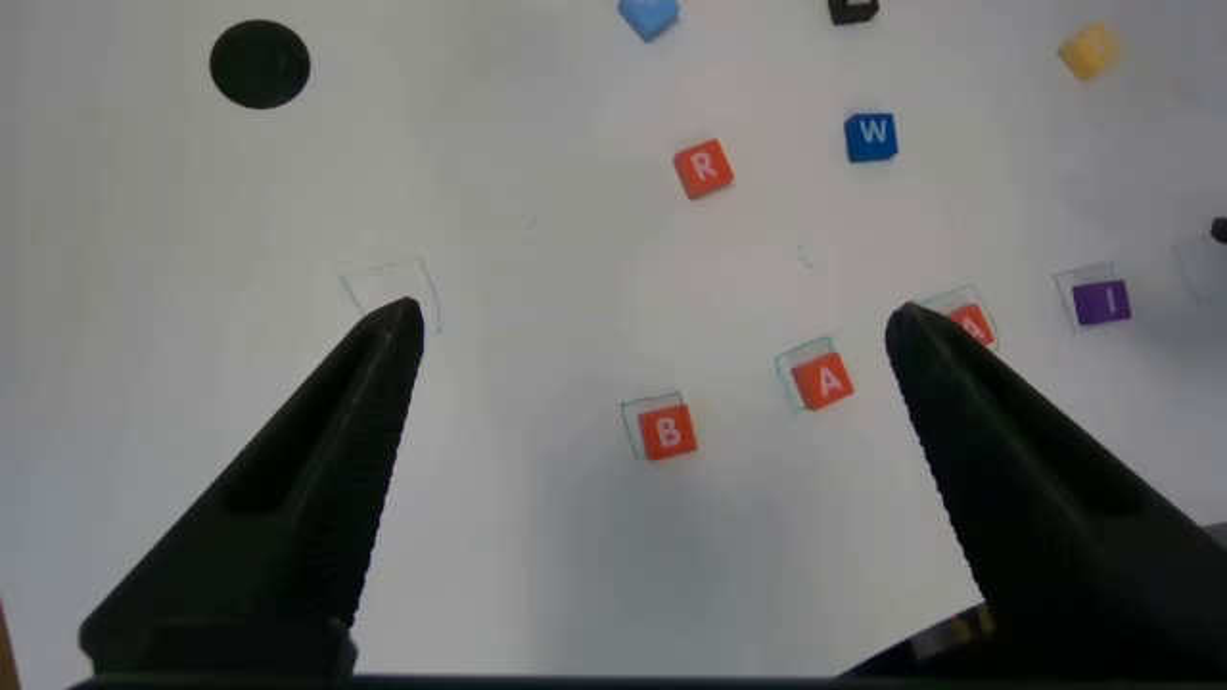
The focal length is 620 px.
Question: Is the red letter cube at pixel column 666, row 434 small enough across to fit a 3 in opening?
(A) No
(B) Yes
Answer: (B)

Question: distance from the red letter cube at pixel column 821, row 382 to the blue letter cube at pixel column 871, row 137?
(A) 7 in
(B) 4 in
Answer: (A)

